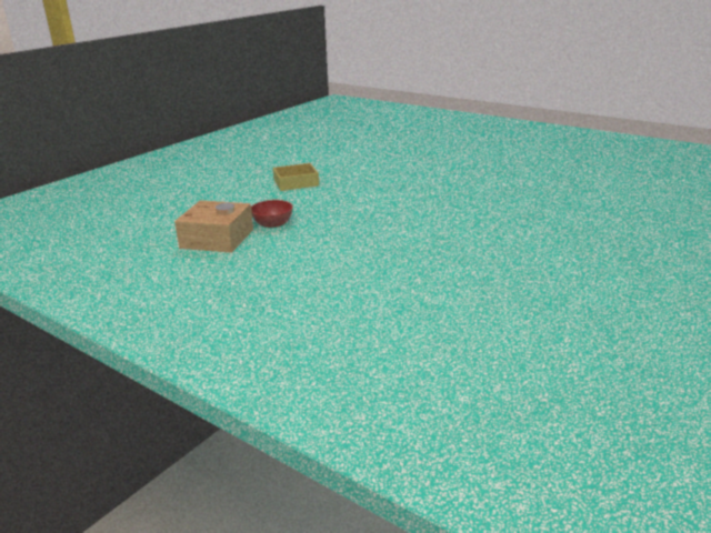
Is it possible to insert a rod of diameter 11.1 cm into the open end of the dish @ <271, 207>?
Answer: No
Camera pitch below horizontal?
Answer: Approx. 27 degrees
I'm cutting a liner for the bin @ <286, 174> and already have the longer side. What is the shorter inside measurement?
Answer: Approx. 6.0 cm
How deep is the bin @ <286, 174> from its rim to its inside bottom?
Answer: Approx. 2.2 cm
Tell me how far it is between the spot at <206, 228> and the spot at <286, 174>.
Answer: Approx. 33.1 cm
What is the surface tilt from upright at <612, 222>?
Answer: Approx. 90 degrees
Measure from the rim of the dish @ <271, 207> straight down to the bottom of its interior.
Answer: Approx. 2.5 cm
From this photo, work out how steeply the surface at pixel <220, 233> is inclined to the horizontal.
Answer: Approx. 90 degrees
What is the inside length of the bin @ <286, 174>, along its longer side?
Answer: Approx. 6.9 cm
